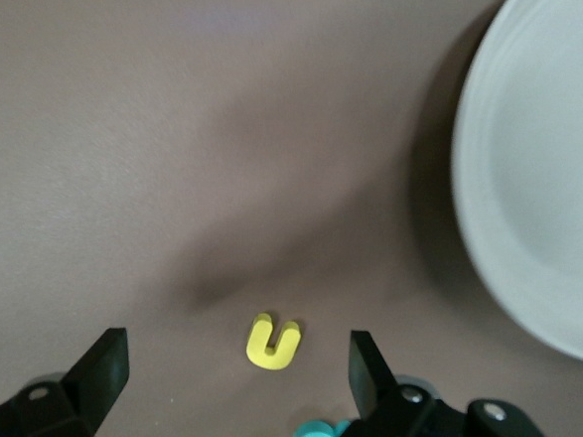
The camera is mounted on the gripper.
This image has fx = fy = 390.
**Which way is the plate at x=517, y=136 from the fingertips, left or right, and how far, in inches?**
It's 4.8in to the right.

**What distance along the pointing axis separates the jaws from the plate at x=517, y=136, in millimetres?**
16mm ahead.

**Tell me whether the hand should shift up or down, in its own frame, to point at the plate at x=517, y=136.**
Move the gripper up.

